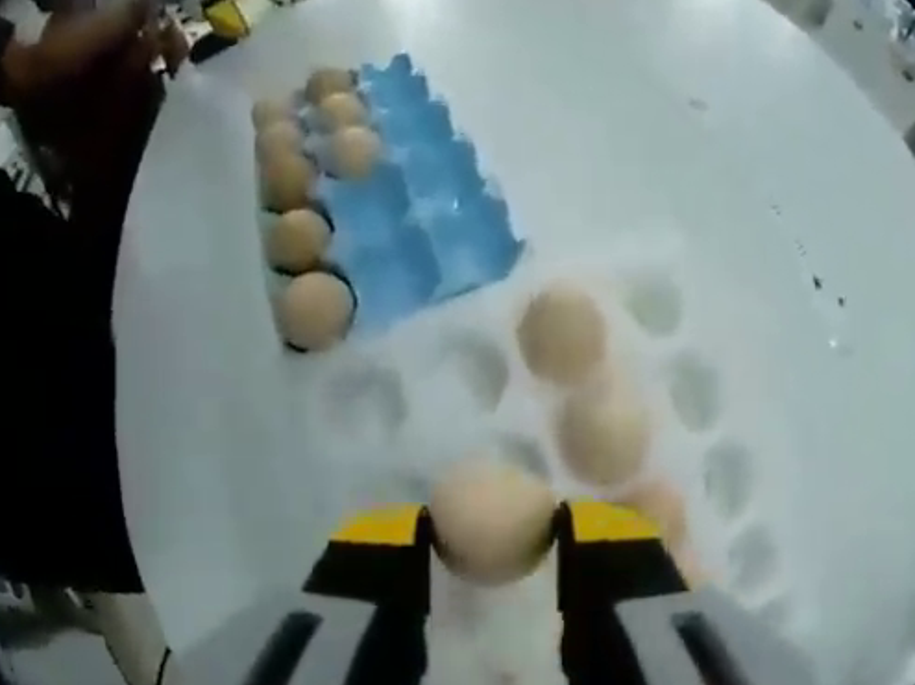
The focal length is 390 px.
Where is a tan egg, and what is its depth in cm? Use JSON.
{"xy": [561, 329], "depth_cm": 16.9}
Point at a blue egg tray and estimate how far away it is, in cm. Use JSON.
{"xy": [426, 237], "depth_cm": 20.1}
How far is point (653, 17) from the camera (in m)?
0.37
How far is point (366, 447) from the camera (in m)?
0.17
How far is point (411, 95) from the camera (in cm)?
25.7
